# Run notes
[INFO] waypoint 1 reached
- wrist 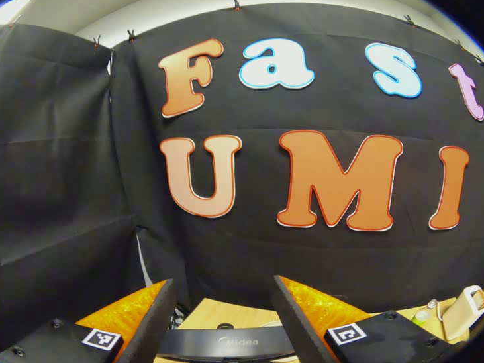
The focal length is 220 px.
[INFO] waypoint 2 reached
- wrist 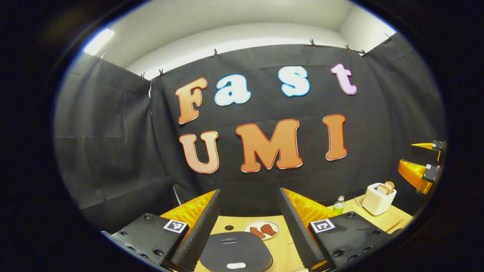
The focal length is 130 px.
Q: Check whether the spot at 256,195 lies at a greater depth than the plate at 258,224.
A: yes
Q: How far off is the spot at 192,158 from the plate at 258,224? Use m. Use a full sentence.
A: From the plate at 258,224 to the spot at 192,158 it is 0.667 meters.
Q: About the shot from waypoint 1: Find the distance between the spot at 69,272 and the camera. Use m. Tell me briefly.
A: The depth of the spot at 69,272 is 0.498 meters.
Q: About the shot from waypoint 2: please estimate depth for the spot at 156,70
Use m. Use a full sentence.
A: The picture puts the spot at 156,70 at a depth of 1.043 meters.
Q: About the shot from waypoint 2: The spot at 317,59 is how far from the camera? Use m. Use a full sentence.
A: The estimated depth of the spot at 317,59 from the camera is 0.669 meters.
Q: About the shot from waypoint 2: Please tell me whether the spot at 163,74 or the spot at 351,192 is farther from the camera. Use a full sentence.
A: Between the spot at 163,74 and the spot at 351,192, the more distant from the lens is the spot at 163,74.
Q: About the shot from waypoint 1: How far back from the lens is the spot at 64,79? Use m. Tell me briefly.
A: The spot at 64,79 sits 0.535 meters from the camera.
